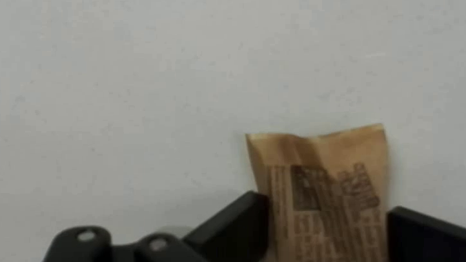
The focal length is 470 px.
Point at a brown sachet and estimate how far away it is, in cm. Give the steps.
Location: (319, 173)
Opposite edges: (270, 222), (384, 213)
Span in pixels = √((384 - 270)² + (222 - 213)²) = 114 px
Real span ≈ 3.4 cm
Depth = focal length × real span / span in pixels = 470 × 3.4 / 114 = 14.0 cm
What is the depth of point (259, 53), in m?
0.15
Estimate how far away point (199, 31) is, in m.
0.15
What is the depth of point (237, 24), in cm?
14.7
